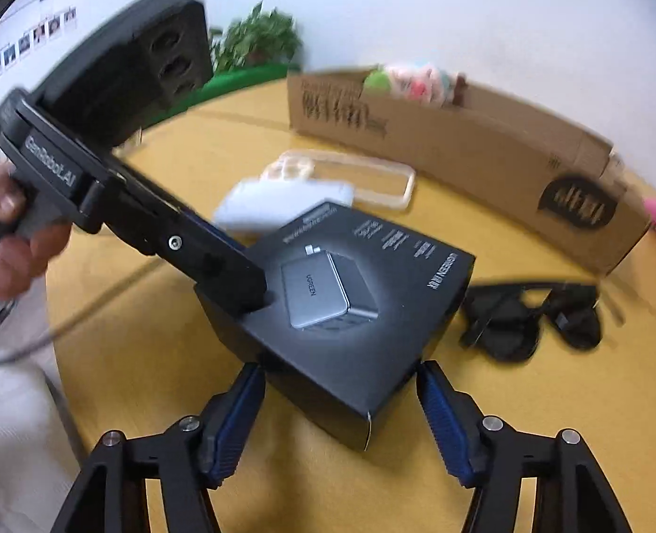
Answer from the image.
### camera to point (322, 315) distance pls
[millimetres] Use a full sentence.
Point (322, 315) has a depth from the camera of 107 millimetres.

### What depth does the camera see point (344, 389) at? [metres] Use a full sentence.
The camera is separated from point (344, 389) by 0.09 metres.

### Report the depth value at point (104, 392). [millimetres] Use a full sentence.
Along the camera's viewing axis, point (104, 392) is 129 millimetres out.

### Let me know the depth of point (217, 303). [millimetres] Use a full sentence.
Point (217, 303) has a depth from the camera of 112 millimetres.

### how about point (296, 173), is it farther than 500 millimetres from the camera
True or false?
False

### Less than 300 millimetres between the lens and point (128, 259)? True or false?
True

